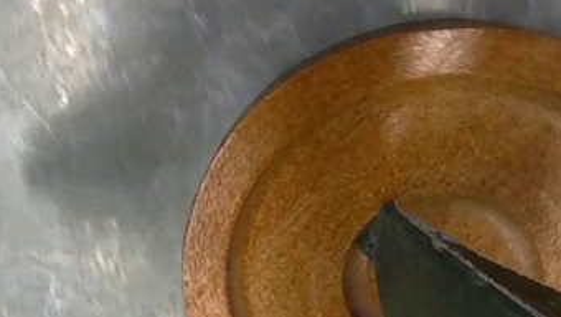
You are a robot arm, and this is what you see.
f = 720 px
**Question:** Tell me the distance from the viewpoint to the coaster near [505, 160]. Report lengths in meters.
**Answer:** approximately 0.148 m

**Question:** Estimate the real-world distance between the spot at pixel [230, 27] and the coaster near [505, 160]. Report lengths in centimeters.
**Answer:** approximately 6.1 cm

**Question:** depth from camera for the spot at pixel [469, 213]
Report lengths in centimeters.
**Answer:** approximately 15.3 cm

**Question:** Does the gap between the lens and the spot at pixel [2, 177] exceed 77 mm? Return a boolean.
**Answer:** true

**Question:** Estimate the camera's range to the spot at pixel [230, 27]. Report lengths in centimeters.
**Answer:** approximately 15.0 cm

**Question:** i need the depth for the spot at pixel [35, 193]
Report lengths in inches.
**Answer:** approximately 6.5 in

